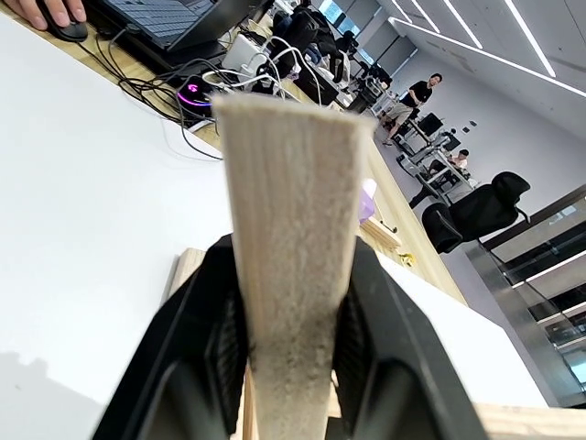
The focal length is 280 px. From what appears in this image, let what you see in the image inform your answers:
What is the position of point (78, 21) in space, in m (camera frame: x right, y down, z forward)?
(-0.305, -0.295, 0.387)

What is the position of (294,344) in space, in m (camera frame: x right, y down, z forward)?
(0.001, 0.028, 0.066)

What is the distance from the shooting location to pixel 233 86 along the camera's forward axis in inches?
20.76

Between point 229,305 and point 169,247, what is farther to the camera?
point 169,247

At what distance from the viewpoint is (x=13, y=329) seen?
0.565 feet

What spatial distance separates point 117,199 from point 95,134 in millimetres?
95

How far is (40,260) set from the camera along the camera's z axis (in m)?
0.205

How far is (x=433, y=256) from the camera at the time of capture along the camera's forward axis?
2.956 ft

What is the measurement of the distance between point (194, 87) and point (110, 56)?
0.129 metres

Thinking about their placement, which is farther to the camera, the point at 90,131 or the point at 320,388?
the point at 90,131

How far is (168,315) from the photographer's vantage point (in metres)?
0.058

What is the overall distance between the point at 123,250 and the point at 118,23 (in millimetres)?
421

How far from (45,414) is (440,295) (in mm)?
757

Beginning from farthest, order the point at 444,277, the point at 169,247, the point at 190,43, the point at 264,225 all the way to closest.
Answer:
1. the point at 444,277
2. the point at 190,43
3. the point at 169,247
4. the point at 264,225

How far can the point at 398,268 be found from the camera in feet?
2.087

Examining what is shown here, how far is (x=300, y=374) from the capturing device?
7.1 centimetres

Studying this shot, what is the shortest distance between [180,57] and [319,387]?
23.32 inches

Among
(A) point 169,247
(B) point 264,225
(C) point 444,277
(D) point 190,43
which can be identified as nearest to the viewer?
(B) point 264,225

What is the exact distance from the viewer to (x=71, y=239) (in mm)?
228

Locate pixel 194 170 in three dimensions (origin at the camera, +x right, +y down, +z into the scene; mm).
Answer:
(-135, -79, 384)

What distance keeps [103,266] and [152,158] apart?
16.6 cm

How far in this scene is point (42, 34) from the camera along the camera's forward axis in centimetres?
35.6

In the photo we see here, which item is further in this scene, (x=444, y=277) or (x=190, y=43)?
(x=444, y=277)
